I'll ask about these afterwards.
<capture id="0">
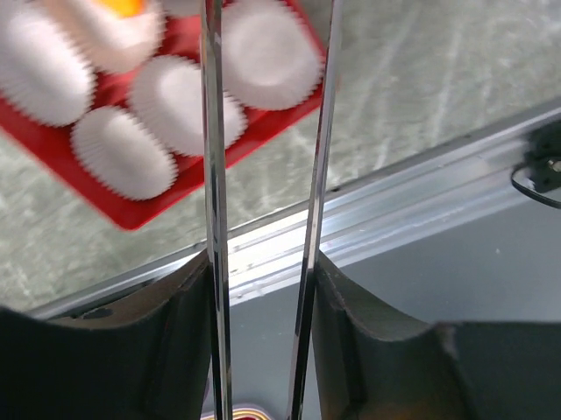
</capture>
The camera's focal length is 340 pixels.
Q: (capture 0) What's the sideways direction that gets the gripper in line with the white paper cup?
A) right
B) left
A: B
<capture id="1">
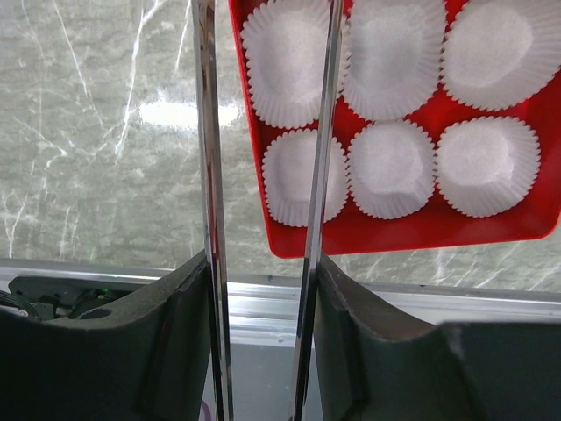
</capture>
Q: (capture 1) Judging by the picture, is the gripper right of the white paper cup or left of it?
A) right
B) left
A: B
